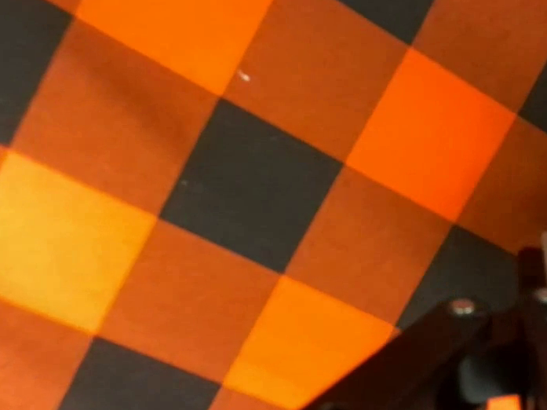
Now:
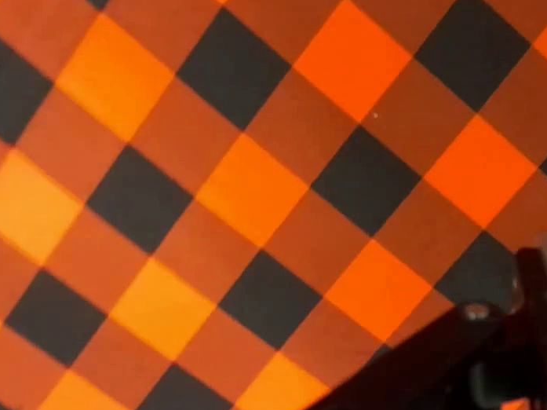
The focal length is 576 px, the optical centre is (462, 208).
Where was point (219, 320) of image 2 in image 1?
out of view
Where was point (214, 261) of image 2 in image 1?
[12, 377]
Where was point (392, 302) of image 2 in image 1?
[334, 367]
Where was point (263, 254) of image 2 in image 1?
[100, 345]
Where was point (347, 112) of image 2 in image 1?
[194, 78]
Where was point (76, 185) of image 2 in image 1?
out of view
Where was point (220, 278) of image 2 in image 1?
[30, 402]
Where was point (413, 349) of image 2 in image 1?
on the gripper
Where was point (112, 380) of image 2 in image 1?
out of view
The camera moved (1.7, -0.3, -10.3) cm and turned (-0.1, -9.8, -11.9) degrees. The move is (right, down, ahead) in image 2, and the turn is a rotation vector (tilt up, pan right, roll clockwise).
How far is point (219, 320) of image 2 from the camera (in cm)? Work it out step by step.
In image 1: out of view, so can't triangulate
Estimated depth ≈ 30.1 cm
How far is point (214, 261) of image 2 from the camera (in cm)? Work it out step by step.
In image 1: (12, 377)
Lens distortion: small
Corrected for the turn = (12, 377) rotated by (0.1, 9.8, 11.9) degrees = (132, 281)
Disparity in x = 132 - 214 = -82 px
Pixels from centre = 132 - 462 = -330 px
Depth = (focal length · move right - pixels from centre · move ahead) / disparity = (576 · 1.7 - (-330) · (-10.3)) / (-82) = (979.2 - 3399) / (-82) = -2419.8 / (-82) = 29.5 cm
